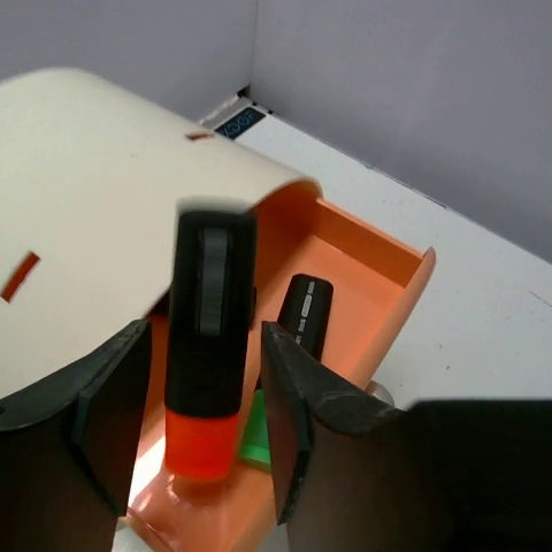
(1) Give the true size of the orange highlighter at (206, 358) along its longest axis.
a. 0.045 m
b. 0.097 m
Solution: b.
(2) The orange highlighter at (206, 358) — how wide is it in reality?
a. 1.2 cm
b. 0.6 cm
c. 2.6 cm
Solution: c.
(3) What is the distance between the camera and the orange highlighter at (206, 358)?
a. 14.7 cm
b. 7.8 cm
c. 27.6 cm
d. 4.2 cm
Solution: a.
